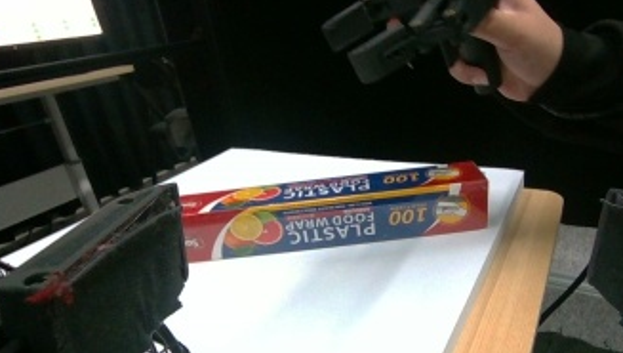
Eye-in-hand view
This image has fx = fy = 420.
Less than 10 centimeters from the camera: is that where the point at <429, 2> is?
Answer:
no
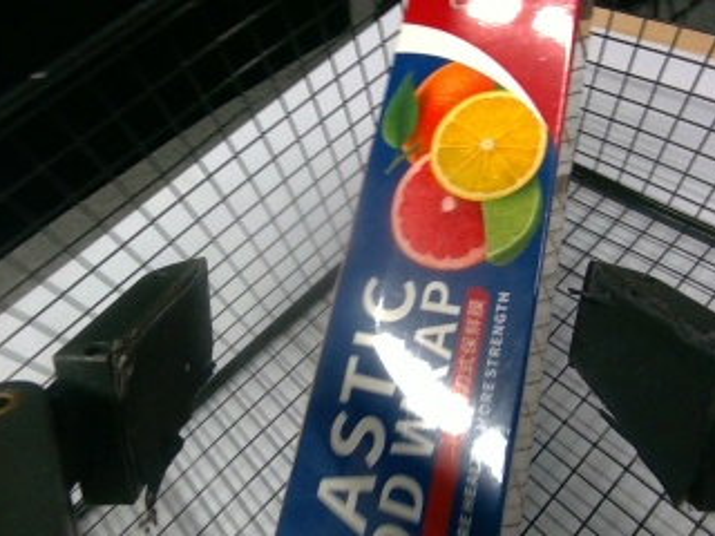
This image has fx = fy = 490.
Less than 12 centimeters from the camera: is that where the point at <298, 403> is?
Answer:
no
